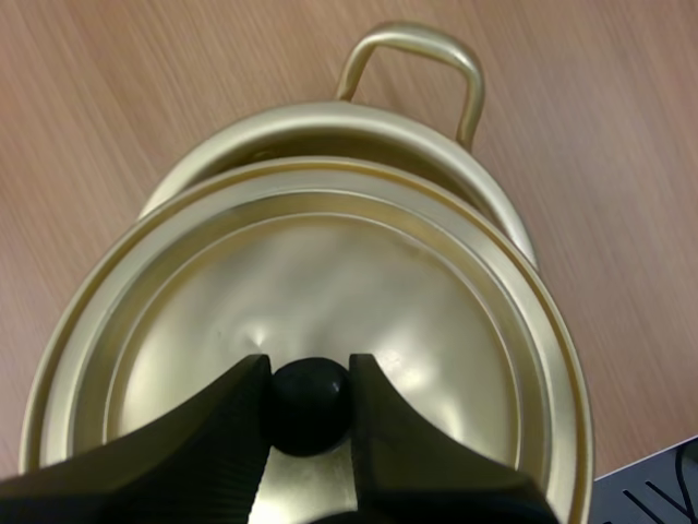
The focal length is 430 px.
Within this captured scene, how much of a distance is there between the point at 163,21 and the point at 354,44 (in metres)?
0.108

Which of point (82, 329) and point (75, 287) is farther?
point (75, 287)

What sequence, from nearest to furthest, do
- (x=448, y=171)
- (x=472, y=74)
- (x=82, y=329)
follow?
1. (x=82, y=329)
2. (x=448, y=171)
3. (x=472, y=74)

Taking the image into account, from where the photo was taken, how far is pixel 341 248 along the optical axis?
0.484ft

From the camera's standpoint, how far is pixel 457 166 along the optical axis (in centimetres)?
15.6

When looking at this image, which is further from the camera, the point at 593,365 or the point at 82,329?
the point at 593,365

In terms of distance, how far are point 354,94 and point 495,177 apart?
90 mm

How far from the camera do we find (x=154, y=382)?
14.7 centimetres

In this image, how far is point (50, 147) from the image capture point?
0.237 metres

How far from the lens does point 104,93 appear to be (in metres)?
0.236

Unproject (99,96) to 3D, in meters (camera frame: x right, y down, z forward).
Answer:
(-0.144, -0.092, 0.236)

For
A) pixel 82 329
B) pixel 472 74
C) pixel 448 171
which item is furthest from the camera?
pixel 472 74

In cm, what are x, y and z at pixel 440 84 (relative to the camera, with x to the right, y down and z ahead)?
(4.6, -9.7, 23.3)

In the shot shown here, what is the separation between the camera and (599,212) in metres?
0.233

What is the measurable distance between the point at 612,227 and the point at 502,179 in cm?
6.7

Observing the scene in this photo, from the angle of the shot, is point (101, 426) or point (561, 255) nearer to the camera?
point (101, 426)

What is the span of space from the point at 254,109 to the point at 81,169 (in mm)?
104

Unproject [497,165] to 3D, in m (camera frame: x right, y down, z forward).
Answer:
(0.078, -0.053, 0.233)

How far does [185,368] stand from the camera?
147 millimetres

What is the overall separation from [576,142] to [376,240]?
154mm

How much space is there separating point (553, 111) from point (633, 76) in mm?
48

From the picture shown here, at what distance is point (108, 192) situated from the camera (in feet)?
0.776

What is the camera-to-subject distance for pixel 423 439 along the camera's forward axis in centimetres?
6.9
